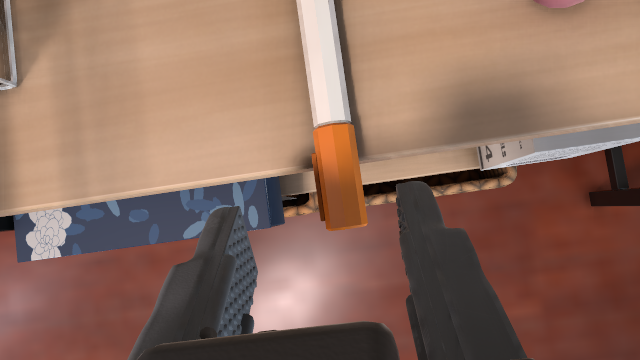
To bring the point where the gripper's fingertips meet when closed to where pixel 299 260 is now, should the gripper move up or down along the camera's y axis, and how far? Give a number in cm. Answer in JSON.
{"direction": "down", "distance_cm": 15.8}

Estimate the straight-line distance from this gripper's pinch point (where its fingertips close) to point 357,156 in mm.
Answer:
49

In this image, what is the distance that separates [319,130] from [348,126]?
0.01 metres

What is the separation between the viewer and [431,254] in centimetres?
11.3

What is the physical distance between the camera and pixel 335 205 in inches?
7.42

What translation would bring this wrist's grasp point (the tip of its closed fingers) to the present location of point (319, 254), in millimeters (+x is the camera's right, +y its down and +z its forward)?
(-2, 144, 848)

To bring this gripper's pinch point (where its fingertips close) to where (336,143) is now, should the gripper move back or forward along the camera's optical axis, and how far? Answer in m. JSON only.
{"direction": "forward", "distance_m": 0.032}

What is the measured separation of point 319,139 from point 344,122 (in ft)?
0.04

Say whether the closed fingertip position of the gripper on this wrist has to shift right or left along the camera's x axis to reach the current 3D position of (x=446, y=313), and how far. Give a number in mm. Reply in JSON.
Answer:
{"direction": "right", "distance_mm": 25}

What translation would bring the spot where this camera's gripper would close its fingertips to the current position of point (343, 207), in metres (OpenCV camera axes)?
(0.008, -0.006, 0.029)

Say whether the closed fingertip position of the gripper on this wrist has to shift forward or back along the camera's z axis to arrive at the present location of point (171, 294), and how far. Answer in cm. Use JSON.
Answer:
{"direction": "back", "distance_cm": 4.2}

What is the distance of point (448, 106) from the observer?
0.20 meters

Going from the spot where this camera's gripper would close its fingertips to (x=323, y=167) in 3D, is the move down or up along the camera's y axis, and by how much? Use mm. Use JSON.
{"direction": "up", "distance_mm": 22}

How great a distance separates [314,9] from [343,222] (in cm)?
8.9

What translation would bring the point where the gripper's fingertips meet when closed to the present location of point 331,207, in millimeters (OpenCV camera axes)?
(4, -6, 32)

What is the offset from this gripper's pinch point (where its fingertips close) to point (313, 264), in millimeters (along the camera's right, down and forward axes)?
(-15, 166, 848)

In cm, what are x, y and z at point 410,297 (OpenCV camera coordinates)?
(2.6, 3.4, 13.4)

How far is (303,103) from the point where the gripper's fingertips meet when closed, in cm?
7.2

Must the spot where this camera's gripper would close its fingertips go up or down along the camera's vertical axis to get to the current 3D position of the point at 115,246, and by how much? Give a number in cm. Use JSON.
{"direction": "down", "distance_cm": 5.0}

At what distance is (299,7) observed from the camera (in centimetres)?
20.0
